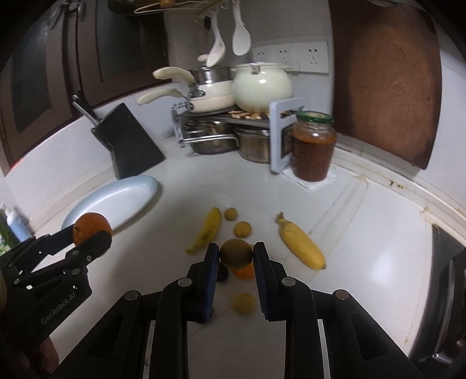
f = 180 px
The estimated depth of the small brown round fruit at pixel [235, 252] from the camera is 114 millimeters.
Between the white plate at pixel [118, 200] and the banana at pixel [295, 238], the object deeper in the scene is the white plate.
From the image, the width of the banana at pixel [295, 238] is estimated at 31 millimeters.
